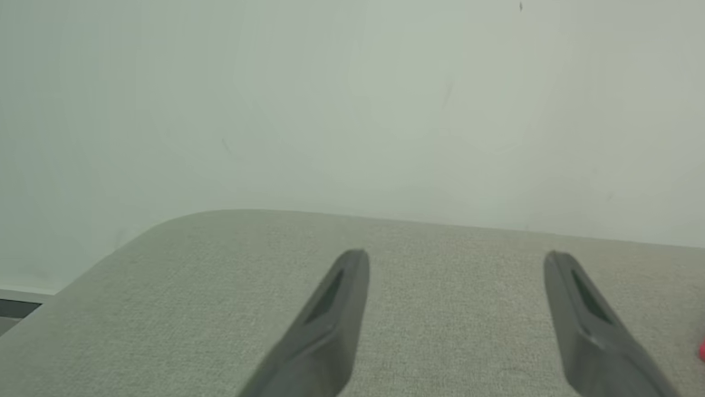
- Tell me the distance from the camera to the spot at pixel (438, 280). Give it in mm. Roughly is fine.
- about 367 mm
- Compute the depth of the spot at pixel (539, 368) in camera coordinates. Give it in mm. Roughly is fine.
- about 260 mm
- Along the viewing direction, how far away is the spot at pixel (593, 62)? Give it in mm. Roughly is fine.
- about 572 mm
